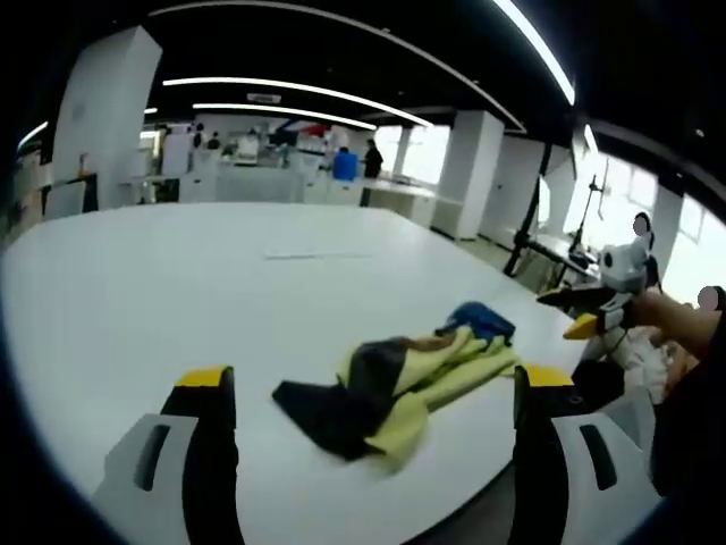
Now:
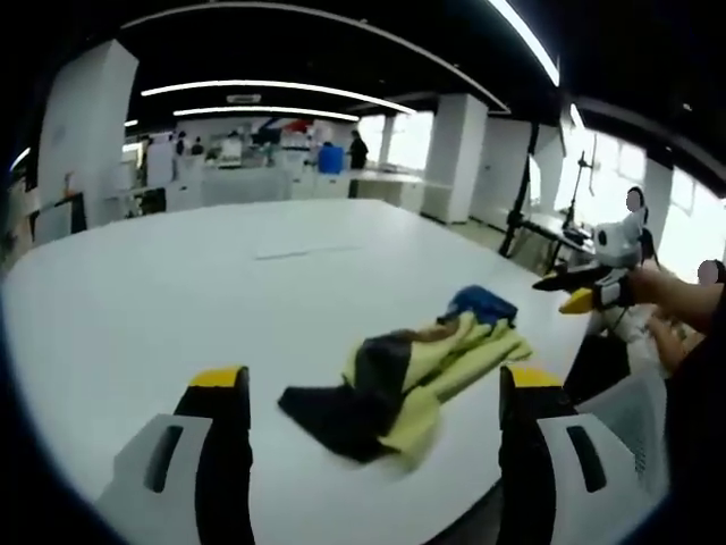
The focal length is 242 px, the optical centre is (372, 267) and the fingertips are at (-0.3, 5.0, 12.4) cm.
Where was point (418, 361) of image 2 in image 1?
[411, 368]
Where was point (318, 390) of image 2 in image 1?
[312, 386]
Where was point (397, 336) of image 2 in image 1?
[394, 343]
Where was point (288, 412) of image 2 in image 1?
[282, 406]
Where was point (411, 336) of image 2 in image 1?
[407, 344]
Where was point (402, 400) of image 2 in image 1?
[392, 404]
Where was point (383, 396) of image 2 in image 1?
[375, 399]
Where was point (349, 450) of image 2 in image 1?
[338, 447]
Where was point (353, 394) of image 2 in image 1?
[346, 393]
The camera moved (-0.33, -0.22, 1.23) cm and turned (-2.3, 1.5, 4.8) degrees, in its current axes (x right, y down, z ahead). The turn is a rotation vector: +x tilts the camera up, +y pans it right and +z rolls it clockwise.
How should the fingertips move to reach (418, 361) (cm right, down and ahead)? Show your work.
Same point in image 1: (411, 368)
Lens distortion: small
Corrected for the turn = (411, 368) rotated by (2.3, -1.5, -4.8) degrees = (412, 353)
Disparity in y = 353 - 361 = -8 px, too small to triangulate
Estimated depth: about 25.3 cm
Right of the camera: about 5.1 cm
Down from the camera: about 10.6 cm
From the fingertips = (right, down, depth) - fingertips = (5.1, 10.6, 25.3) - (-0.3, 5.0, 12.4) = (5.4, 5.6, 12.9) cm
Between the fingers? no
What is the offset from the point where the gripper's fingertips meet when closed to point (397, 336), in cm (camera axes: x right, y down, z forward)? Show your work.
Same point in image 1: (394, 343)
Lens distortion: small
Corrected for the turn = (394, 343) rotated by (2.3, -1.5, -4.8) degrees = (393, 330)
Disparity in y = 330 - 336 = -6 px, too small to triangulate
Estimated depth: about 29.0 cm
Right of the camera: about 3.1 cm
Down from the camera: about 8.6 cm
From the fingertips = (right, down, depth) - fingertips = (3.1, 8.6, 29.0) - (-0.3, 5.0, 12.4) = (3.4, 3.6, 16.6) cm
Between the fingers? no
